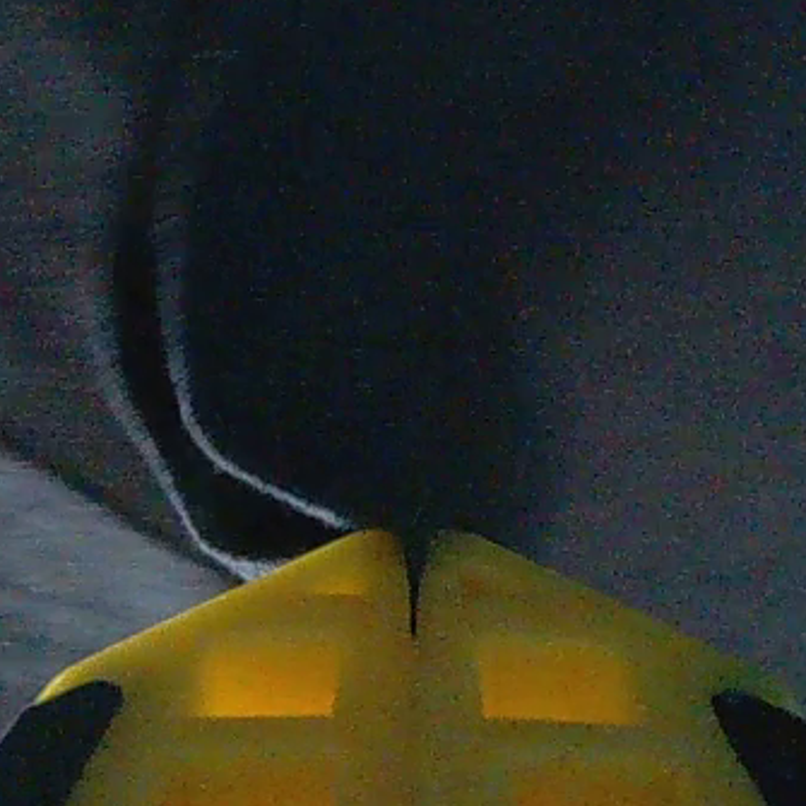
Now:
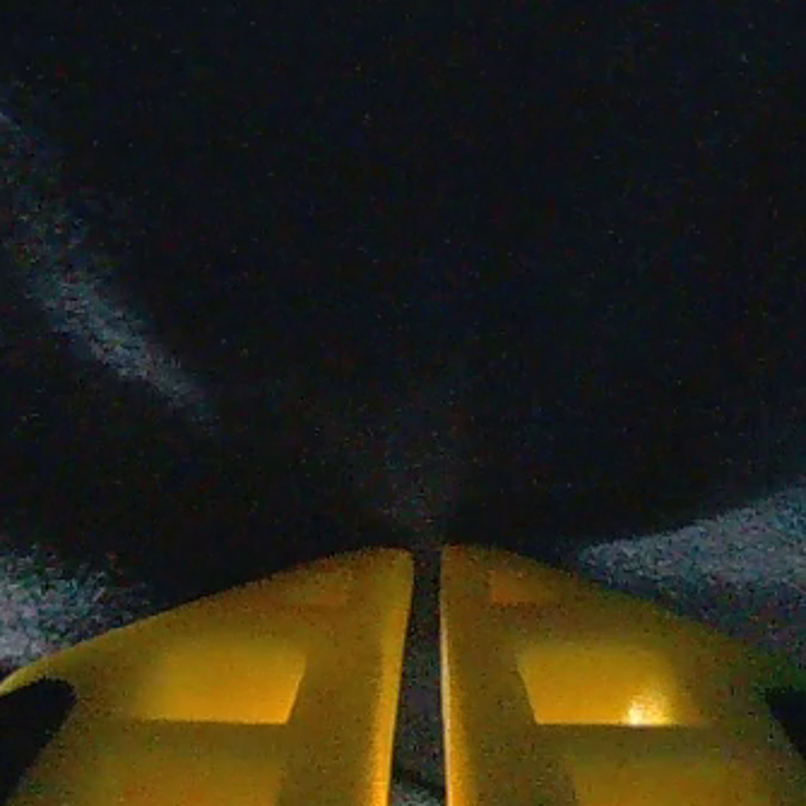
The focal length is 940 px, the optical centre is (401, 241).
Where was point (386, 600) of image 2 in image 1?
on the gripper
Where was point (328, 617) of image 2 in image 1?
on the gripper
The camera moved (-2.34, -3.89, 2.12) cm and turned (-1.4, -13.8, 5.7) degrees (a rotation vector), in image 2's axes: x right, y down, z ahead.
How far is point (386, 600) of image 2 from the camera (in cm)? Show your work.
Match in image 1: it moves with the camera, so can't triangulate
Depth by eye ≈ 7.6 cm
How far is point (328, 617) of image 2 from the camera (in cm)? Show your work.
Match in image 1: it moves with the camera, so can't triangulate
Depth by eye ≈ 7.3 cm
